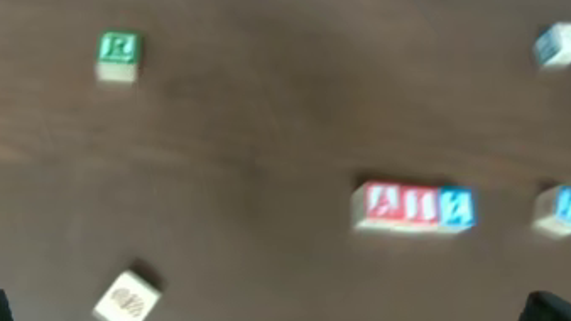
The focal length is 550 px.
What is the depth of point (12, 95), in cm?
43.9
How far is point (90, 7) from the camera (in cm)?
48.1
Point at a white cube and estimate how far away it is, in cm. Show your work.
Position in the image: (561, 46)
Edges: (554, 24), (567, 64)
Apparent size = √((567 - 554)² + (64 - 24)²) = 42 px
True size ≈ 4.3 cm
Distance = focal length · true size / apparent size = 550 · 4.3 / 42 = 56.3 cm
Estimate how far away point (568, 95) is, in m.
0.540
